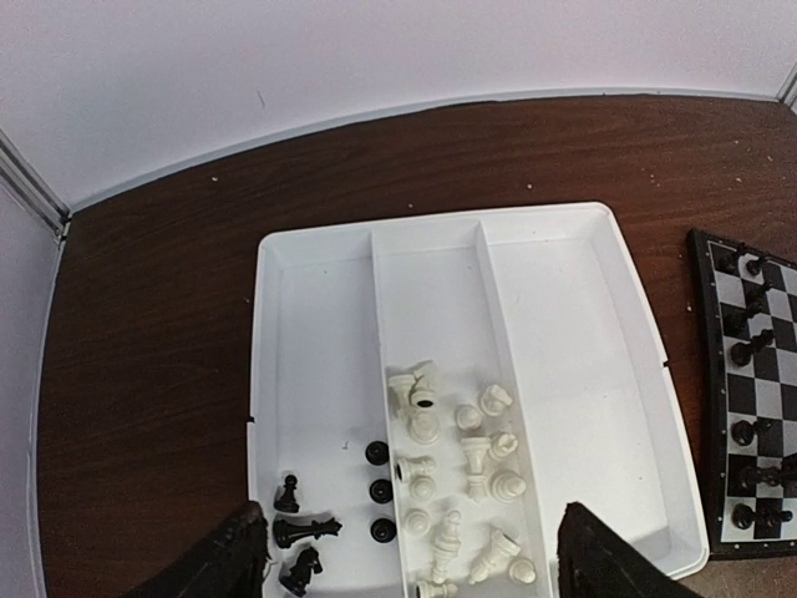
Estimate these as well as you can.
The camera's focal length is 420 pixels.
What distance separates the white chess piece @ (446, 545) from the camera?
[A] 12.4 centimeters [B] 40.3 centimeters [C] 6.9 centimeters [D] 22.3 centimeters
[D]
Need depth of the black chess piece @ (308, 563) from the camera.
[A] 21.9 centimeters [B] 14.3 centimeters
[A]
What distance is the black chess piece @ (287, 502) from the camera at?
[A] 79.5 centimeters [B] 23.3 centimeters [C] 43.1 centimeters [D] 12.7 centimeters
[B]
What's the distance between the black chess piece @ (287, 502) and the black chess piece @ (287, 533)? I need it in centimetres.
2.0 centimeters
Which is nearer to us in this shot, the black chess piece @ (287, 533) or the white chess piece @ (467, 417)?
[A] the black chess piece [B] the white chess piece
[A]
